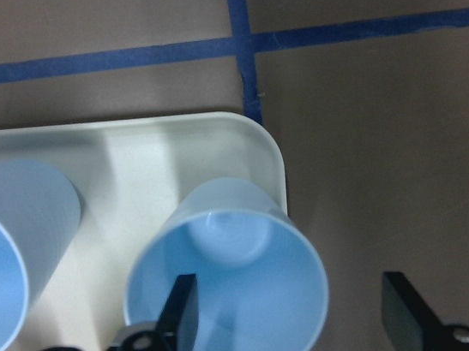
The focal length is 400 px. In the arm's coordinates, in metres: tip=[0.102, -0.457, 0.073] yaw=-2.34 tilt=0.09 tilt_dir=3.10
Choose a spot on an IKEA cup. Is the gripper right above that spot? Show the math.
IKEA cup: at (238, 274)
Where the gripper would land: (273, 228)
Offset right in the picture ~ -0.020 m
Offset up in the picture ~ -0.024 m
Picture right, in the arm's axes = (cos(yaw), sin(yaw)) = (cos(-2.34), sin(-2.34)) = (-0.696, -0.718)
Picture up, in the arm's axes = (-sin(yaw), cos(yaw)) = (0.718, -0.696)
Move = offset right * picture right + offset up * picture up = -0.020 * (-0.696, -0.718) + (-0.024) * (0.718, -0.696) = (-0.003, 0.031) m
Target = tip + move = (0.102, -0.457) + (-0.003, 0.031) = (0.099, -0.426) m
Distance to move = sqrt((-0.003)**2 + 0.031**2) = 0.031 m
Lined up (within 0.02 m)? 0.031 >= 0.02, so no
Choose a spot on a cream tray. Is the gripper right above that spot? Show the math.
Cream tray: at (238, 145)
Where the gripper would land: (273, 228)
Offset right in the picture ~ -0.020 m
Offset up in the picture ~ 0.048 m
Picture right, in the arm's axes = (cos(yaw), sin(yaw)) = (cos(-2.34), sin(-2.34)) = (-0.696, -0.718)
Picture up, in the arm's axes = (-sin(yaw), cos(yaw)) = (0.718, -0.696)
Move = offset right * picture right + offset up * picture up = -0.020 * (-0.696, -0.718) + 0.048 * (0.718, -0.696) = (0.048, -0.019) m
Target = tip + move = (0.102, -0.457) + (0.048, -0.019) = (0.150, -0.476) m
Distance to move = sqrt(0.048**2 + (-0.019)**2) = 0.052 m
Lined up (within 0.02 m)? 0.052 >= 0.02, so no
